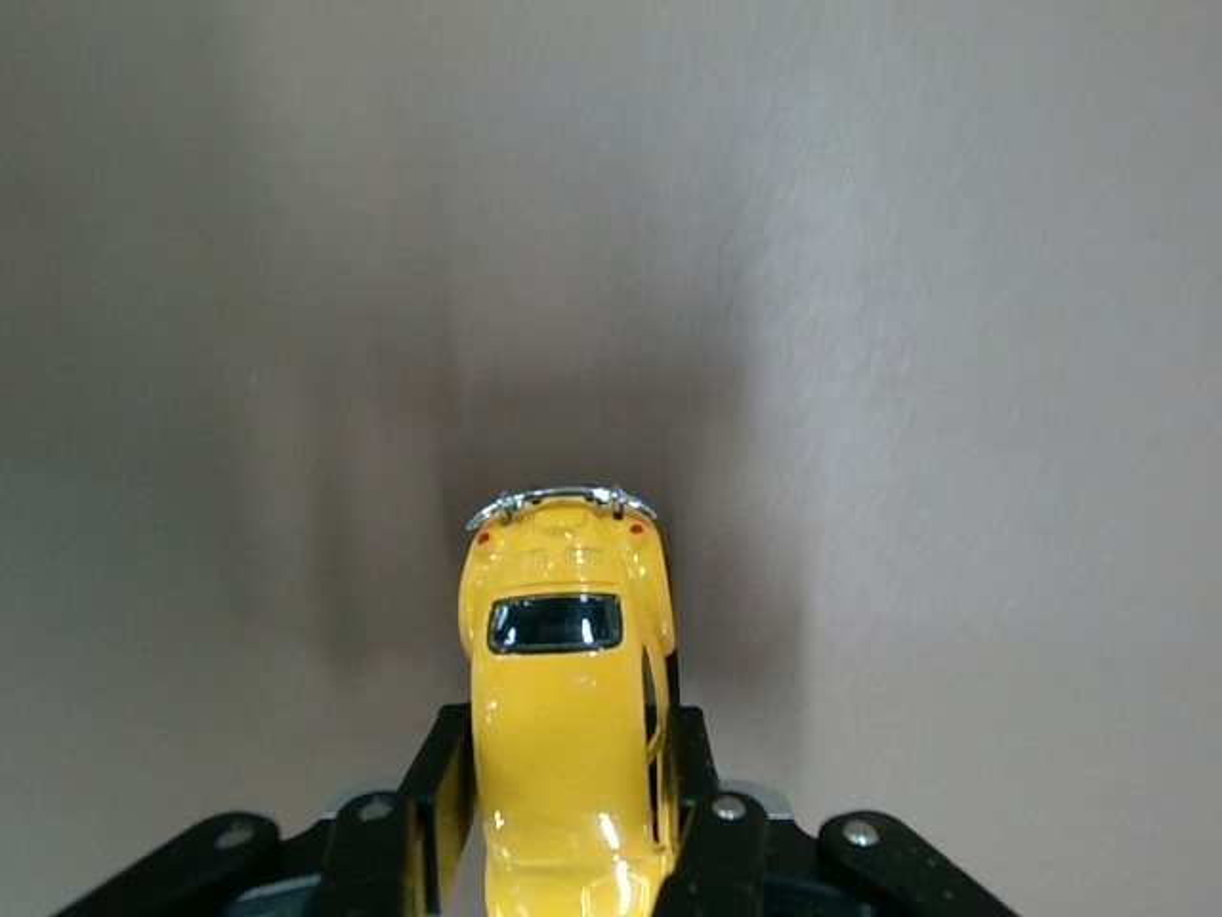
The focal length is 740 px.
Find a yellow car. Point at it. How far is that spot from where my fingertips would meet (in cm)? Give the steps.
Where the fingertips would meet: pixel (570, 746), depth ≈ 16.4 cm
Yellow car: pixel (566, 621), depth ≈ 14.8 cm
Ahead = object depth - fingertip depth = 14.8 - 16.4 = -1.6 cm
Right of the fingertips ≈ 0.0 cm
Down from the fingertips ≈ -3.1 cm
Straight-line distance = √(ahead² + right² + down²) = √((-1.6)² + 0.0² + (-3.1)²) = 3.5 cm
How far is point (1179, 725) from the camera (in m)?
0.17
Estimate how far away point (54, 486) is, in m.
0.18
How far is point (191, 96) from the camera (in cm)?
16.6
